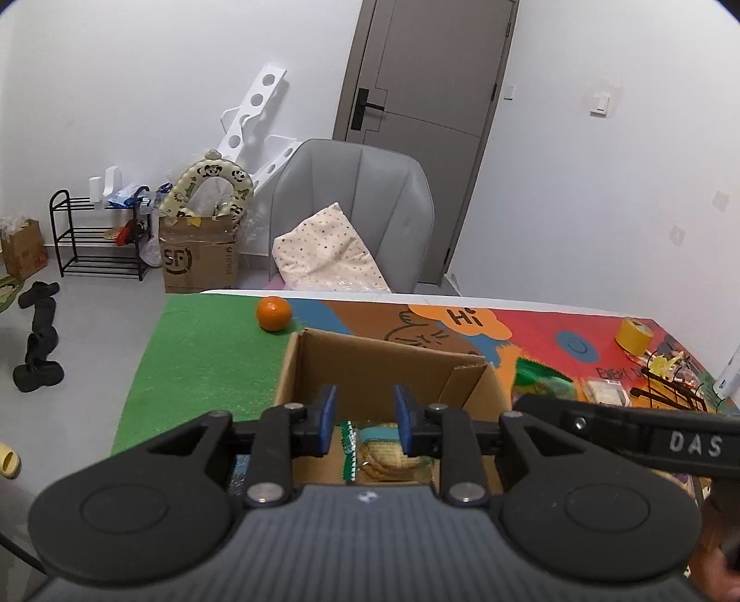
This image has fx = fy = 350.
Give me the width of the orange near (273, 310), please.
43 mm.
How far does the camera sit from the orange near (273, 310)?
396 mm.
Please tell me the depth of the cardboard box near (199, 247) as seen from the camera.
1504 mm.
